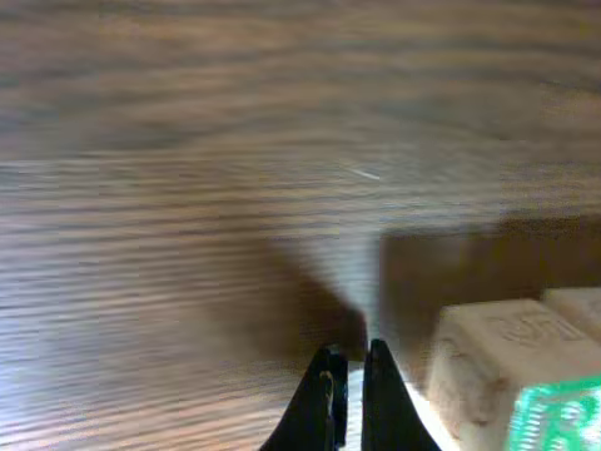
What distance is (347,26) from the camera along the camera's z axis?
7.5cm

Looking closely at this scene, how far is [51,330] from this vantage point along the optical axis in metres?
0.082

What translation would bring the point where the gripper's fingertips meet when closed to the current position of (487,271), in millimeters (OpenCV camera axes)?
(39, -22, 4)

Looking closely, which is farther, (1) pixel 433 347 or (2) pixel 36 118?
(1) pixel 433 347

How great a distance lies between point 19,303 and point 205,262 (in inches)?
1.32

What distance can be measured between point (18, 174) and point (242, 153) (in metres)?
0.037

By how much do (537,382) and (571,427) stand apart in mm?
15

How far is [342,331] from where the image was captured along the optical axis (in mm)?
96

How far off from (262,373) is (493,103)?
80mm

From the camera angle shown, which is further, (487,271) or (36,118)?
(487,271)

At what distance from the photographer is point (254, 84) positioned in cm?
7.5

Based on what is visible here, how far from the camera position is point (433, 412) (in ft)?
0.343

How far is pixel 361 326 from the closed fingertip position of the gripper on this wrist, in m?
0.012

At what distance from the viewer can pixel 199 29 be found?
2.80 inches

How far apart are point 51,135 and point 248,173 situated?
33 mm

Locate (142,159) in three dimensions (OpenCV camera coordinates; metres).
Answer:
(-0.028, -0.012, 0.076)

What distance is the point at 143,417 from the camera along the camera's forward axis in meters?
0.092

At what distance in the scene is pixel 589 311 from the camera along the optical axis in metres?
0.097

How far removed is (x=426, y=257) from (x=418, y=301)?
0.038 feet

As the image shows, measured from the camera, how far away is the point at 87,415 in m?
0.089

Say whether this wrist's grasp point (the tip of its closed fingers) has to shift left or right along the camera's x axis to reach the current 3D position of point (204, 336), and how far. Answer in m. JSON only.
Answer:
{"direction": "left", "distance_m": 0.029}

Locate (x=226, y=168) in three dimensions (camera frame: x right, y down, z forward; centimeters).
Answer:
(-1.4, -1.1, 7.9)

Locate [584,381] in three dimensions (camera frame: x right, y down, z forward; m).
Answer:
(0.058, 0.032, 0.078)
